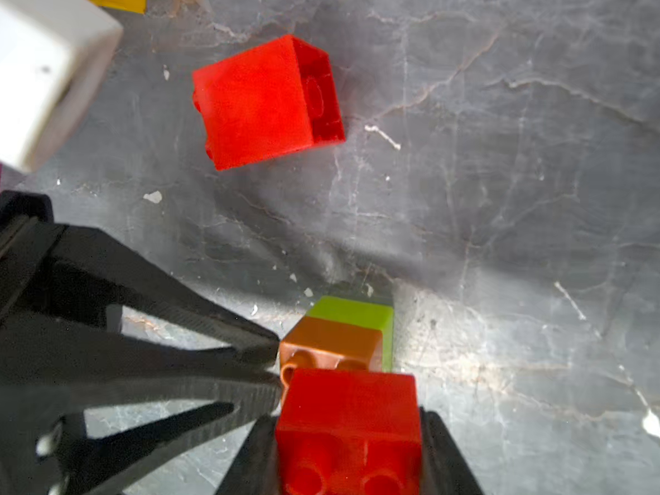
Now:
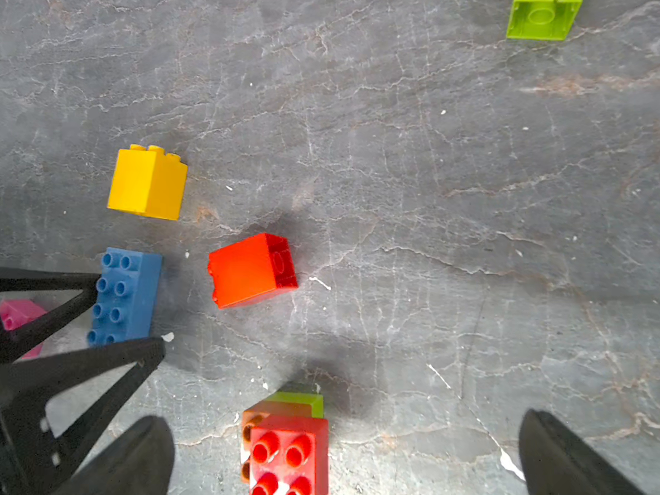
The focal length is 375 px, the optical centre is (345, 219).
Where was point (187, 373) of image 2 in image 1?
[185, 248]
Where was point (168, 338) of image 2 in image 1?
[154, 199]
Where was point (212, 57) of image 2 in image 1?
out of view
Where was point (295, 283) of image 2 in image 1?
[341, 134]
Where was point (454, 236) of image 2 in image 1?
out of view
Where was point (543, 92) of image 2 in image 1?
out of view
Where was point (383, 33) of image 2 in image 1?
out of view
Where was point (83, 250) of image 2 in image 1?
hidden
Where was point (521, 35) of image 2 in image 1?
out of view
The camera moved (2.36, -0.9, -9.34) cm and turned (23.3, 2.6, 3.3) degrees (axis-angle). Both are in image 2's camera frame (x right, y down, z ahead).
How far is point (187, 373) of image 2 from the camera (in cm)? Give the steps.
In image 1: (185, 248)
Lens distortion: small, but non-square pixels can throw off triangulation
Estimated depth ≈ 25.1 cm
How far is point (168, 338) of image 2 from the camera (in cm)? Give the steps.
In image 1: (154, 199)
Lens distortion: small, but non-square pixels can throw off triangulation
Estimated depth ≈ 25.9 cm
